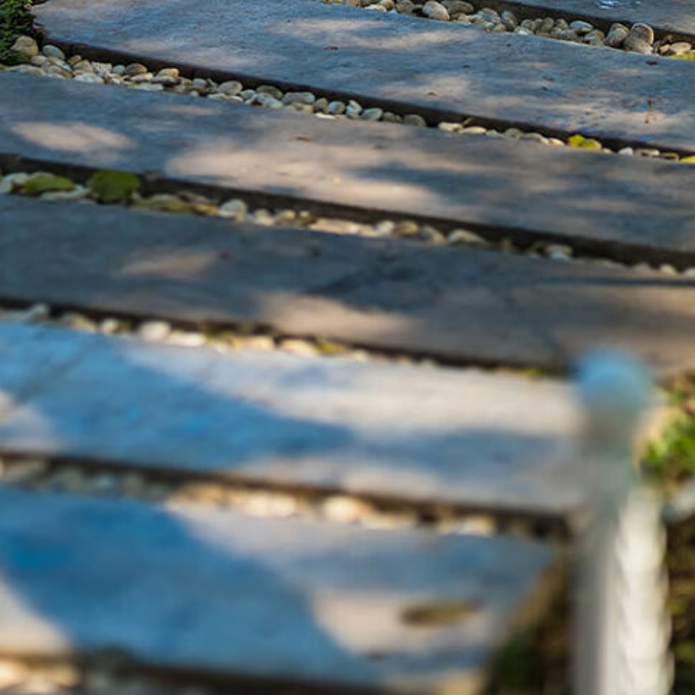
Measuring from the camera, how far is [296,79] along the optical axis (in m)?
9.99

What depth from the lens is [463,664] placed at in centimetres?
516

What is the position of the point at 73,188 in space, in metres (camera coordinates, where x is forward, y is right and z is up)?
(8.69, -0.63, 0.37)

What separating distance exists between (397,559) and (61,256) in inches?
92.7

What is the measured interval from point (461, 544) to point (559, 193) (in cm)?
291

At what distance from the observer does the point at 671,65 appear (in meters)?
10.4

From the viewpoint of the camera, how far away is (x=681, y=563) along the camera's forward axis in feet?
18.7

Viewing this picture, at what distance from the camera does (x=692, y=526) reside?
19.4 ft

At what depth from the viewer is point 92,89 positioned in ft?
32.1

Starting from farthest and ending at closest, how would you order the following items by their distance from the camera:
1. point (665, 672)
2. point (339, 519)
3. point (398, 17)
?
1. point (398, 17)
2. point (339, 519)
3. point (665, 672)

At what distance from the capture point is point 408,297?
756cm

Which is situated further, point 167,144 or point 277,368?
point 167,144

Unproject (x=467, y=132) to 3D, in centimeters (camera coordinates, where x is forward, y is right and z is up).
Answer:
(947, 30, 54)

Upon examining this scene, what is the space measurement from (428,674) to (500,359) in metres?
1.95

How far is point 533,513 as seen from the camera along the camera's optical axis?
5.95 meters

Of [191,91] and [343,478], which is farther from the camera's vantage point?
[191,91]

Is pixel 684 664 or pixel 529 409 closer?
pixel 684 664

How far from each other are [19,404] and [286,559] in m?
1.09

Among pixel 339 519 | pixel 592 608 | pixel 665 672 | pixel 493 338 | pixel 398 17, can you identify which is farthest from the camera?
pixel 398 17

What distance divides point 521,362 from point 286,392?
1.63 feet

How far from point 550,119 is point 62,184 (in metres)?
1.46

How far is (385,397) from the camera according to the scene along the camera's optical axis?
265 inches

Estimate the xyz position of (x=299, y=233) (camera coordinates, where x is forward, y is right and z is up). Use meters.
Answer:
(8.15, -0.10, 0.25)
